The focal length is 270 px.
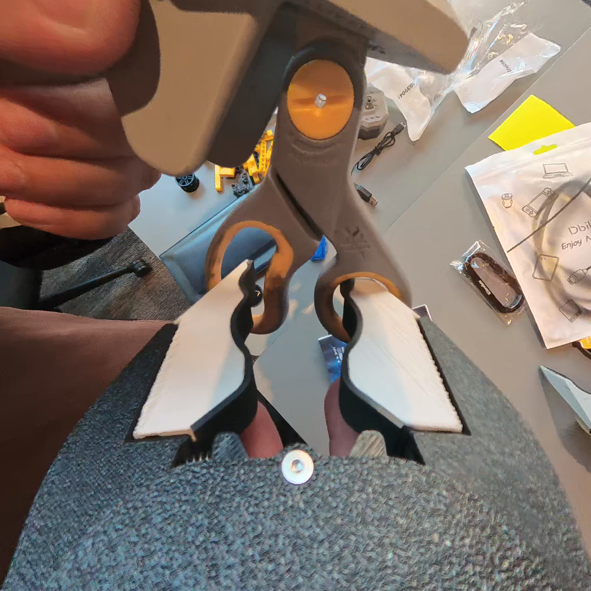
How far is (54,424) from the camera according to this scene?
5.87 inches

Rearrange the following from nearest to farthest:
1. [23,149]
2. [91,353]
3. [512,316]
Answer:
[23,149]
[91,353]
[512,316]

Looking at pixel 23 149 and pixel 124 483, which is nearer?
pixel 124 483

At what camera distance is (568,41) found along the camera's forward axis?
0.406 metres

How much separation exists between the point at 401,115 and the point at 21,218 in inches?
19.22

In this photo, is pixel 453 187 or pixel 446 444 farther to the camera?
pixel 453 187

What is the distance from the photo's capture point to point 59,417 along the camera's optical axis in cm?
15.4

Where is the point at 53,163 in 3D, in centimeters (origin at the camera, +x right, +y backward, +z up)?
(-7.3, -8.4, 4.0)

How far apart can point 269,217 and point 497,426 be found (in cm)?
8.8

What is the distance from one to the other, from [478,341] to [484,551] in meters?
0.312

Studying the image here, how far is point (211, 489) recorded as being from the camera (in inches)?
1.94

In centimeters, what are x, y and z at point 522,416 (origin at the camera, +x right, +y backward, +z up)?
(24.1, -29.0, -12.8)

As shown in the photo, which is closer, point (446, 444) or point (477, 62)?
point (446, 444)

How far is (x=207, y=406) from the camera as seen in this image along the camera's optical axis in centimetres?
6.7

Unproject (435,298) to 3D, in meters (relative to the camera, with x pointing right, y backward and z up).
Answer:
(0.159, -0.310, -0.003)

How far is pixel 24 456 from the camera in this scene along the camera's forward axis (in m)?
0.130

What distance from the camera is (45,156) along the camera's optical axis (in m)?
0.083

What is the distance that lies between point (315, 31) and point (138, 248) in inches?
50.69

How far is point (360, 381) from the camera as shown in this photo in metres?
0.073

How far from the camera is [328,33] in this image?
6.2 centimetres

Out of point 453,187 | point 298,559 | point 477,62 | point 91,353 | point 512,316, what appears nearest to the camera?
point 298,559

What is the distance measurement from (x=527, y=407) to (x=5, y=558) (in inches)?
15.84

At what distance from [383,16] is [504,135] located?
0.388m
